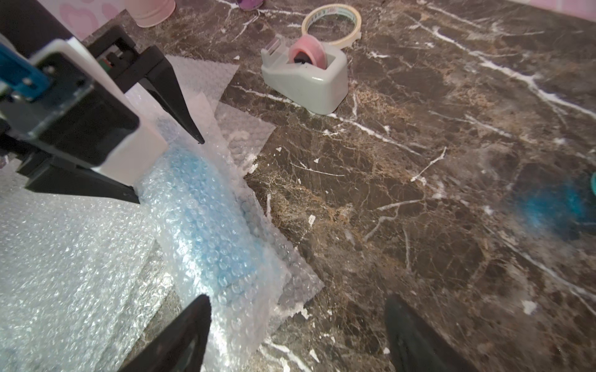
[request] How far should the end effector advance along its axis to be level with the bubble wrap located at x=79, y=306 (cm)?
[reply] 8.6 centimetres.
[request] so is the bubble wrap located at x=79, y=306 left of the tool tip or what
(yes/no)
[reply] yes
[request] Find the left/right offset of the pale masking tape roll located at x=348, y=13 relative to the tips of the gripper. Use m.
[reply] 0.081 metres to the right, more or less.
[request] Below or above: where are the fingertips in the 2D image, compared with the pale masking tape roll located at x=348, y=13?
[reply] The fingertips appear below the pale masking tape roll located at x=348, y=13 in the 2D image.
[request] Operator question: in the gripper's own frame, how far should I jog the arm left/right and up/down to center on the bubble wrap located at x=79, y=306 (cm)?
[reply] The alignment correction needed for the bubble wrap located at x=79, y=306 in the tool frame is 24.0 centimetres to the left and 12.5 centimetres down.
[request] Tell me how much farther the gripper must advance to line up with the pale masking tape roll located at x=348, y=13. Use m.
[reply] The pale masking tape roll located at x=348, y=13: 0.350 metres.
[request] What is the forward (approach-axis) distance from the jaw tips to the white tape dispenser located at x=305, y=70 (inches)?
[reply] 8.1 inches or so.
